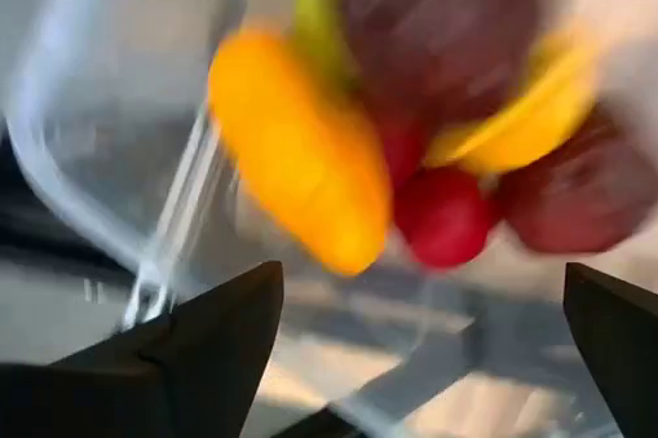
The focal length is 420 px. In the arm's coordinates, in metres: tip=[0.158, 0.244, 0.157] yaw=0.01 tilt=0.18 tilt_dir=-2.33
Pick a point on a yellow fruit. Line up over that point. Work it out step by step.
Yellow fruit: pixel (494, 146)
Going straight down, the gripper lands at: (435, 140)
Offset right in the picture ≈ 0.027 m
Offset up in the picture ≈ 0.001 m
Picture right, in the arm's axes = (cos(yaw), sin(yaw)) = (cos(0.01), sin(0.01)) = (1.000, 0.010)
Picture up, in the arm's axes = (-sin(yaw), cos(yaw)) = (-0.010, 1.000)
Move = offset right × picture right + offset up × picture up = 0.027 × (1.000, 0.010) + 0.001 × (-0.010, 1.000) = (0.027, 0.001) m
New position = tip + move = (0.158, 0.244) + (0.027, 0.001) = (0.185, 0.245) m
Distance to move = √(0.027² + 0.001²) = 0.027 m
Lined up before the move (within 0.02 m)? 0.027 ≥ 0.02, so no
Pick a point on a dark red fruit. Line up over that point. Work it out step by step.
Dark red fruit: pixel (445, 213)
Going straight down, the gripper lands at: (435, 140)
Offset right in the picture ≈ 0.008 m
Offset up in the picture ≈ -0.039 m
Picture right, in the arm's axes = (cos(yaw), sin(yaw)) = (cos(0.01), sin(0.01)) = (1.000, 0.010)
Picture up, in the arm's axes = (-sin(yaw), cos(yaw)) = (-0.010, 1.000)
Move = offset right × picture right + offset up × picture up = 0.008 × (1.000, 0.010) + (-0.039) × (-0.010, 1.000) = (0.008, -0.039) m
New position = tip + move = (0.158, 0.244) + (0.008, -0.039) = (0.166, 0.205) m
Distance to move = √(0.008² + (-0.039)²) = 0.040 m
Lined up before the move (within 0.02 m)? 0.040 ≥ 0.02, so no
